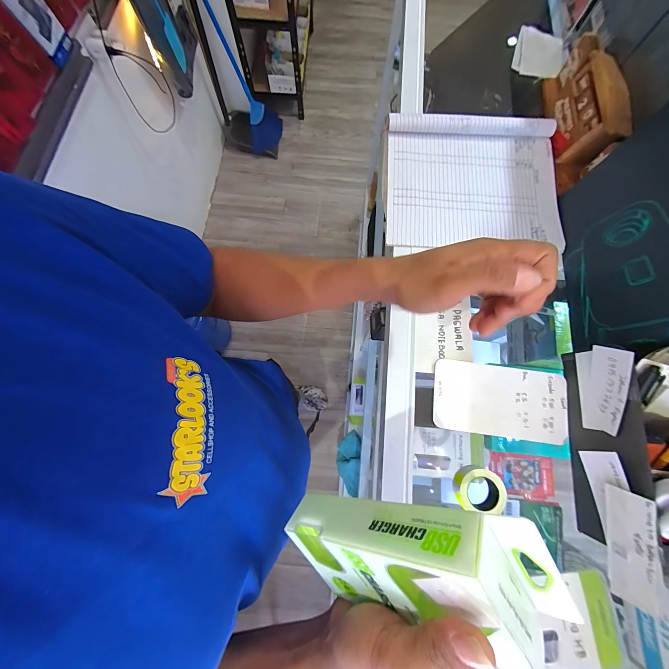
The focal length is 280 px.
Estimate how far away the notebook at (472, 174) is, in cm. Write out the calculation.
Endpoints: (381, 182), (555, 182)
Real size ≈ 26.0 cm
Size in the image = 555 − 381 = 174 px
Distance from the camera = focal length × real size / size in the image = 280 × 26.0 / 174 = 41.8 cm
